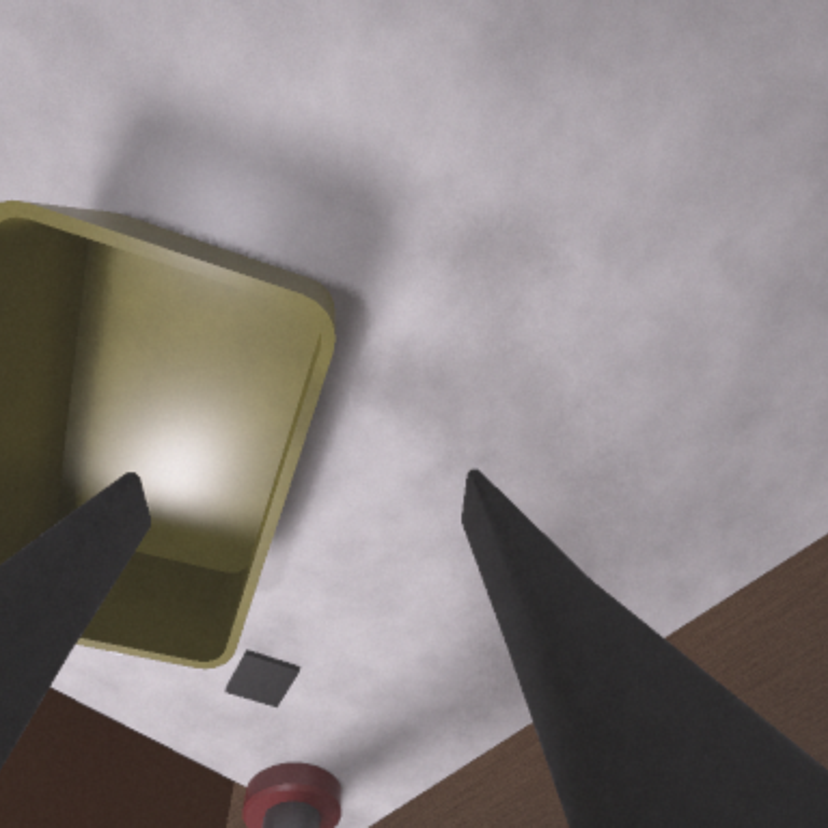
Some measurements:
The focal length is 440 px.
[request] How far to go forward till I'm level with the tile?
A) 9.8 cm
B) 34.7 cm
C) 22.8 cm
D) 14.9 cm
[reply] D)
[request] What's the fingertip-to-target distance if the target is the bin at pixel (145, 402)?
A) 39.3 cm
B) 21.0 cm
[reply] B)
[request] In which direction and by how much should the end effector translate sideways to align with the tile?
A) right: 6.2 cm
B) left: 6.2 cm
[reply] B)
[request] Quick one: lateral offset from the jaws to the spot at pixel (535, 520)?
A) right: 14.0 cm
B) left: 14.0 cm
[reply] A)
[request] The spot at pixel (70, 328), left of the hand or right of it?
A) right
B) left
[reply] B)
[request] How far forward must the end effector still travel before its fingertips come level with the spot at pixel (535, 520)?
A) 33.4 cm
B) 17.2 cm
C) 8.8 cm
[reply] B)
